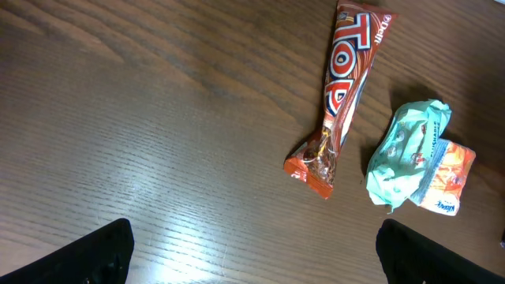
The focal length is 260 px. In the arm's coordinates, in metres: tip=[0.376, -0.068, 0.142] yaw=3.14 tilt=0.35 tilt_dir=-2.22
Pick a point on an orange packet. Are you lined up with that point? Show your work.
Orange packet: at (364, 20)
Spot straight below the gripper: (218, 150)
Offset right in the image ≈ 0.121 m
Offset up in the image ≈ 0.114 m
Image right, in the arm's axes = (cos(yaw), sin(yaw)) = (cos(3.14), sin(3.14)) = (-1.000, 0.002)
Image up, in the arm's axes = (-sin(yaw), cos(yaw)) = (-0.002, -1.000)
Move = offset right × image right + offset up × image up = 0.121 × (-1.000, 0.002) + 0.114 × (-0.002, -1.000) = (-0.121, -0.114) m
Goal = tip + move = (0.376, -0.068) + (-0.121, -0.114) = (0.255, -0.182) m
Distance to move = √((-0.121)² + (-0.114)²) = 0.166 m
Lined up (within 0.02 m)? 0.166 ≥ 0.02, so no
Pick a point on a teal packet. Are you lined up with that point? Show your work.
Teal packet: at (402, 156)
Spot straight below the gripper: (218, 150)
Offset right in the image ≈ 0.169 m
Offset up in the image ≈ -0.004 m
Image right, in the arm's axes = (cos(yaw), sin(yaw)) = (cos(3.14), sin(3.14)) = (-1.000, 0.002)
Image up, in the arm's axes = (-sin(yaw), cos(yaw)) = (-0.002, -1.000)
Move = offset right × image right + offset up × image up = 0.169 × (-1.000, 0.002) + (-0.004) × (-0.002, -1.000) = (-0.169, 0.004) m
Goal = tip + move = (0.376, -0.068) + (-0.169, 0.004) = (0.207, -0.064) m
Distance to move = √((-0.169)² + 0.004²) = 0.169 m
Lined up (within 0.02 m)? 0.169 ≥ 0.02, so no
